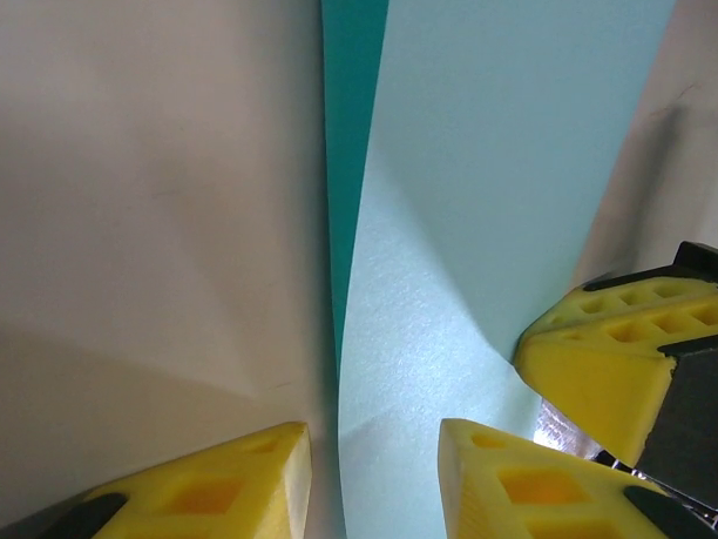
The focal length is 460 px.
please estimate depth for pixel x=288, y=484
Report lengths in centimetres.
~7.6 cm
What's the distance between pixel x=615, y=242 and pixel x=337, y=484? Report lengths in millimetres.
~133 mm
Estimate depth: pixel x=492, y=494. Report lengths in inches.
~2.5 in
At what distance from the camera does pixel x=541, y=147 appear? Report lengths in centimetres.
~10.6 cm
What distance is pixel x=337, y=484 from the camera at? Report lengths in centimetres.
~10.9 cm
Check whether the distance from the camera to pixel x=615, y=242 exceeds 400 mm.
no
